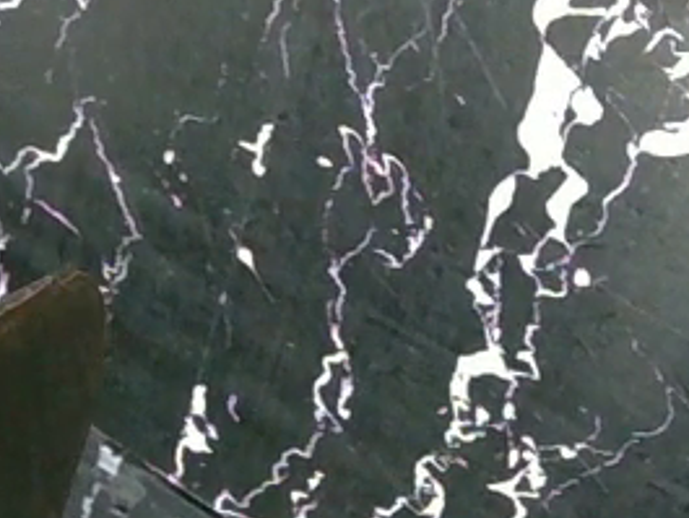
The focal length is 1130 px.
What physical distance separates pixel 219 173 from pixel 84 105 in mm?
46

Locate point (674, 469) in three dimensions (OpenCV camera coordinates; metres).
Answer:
(0.082, 0.052, 0.277)

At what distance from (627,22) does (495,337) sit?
0.09 m

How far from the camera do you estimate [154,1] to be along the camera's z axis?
29.6cm

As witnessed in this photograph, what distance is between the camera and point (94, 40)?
0.31 m

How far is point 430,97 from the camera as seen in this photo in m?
0.27

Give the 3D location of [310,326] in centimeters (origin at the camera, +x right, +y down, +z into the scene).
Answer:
(-0.8, 1.8, 31.8)

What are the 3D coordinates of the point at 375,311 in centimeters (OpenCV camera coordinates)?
(0.9, 1.3, 30.4)

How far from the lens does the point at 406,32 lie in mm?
262

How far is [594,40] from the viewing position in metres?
0.24

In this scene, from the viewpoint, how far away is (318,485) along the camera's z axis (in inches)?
13.56

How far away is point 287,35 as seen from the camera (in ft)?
0.92

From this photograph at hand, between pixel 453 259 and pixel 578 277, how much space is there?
33 millimetres

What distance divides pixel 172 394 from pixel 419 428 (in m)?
0.09

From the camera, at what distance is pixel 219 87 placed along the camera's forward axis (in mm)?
297

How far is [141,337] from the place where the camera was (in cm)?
35.5
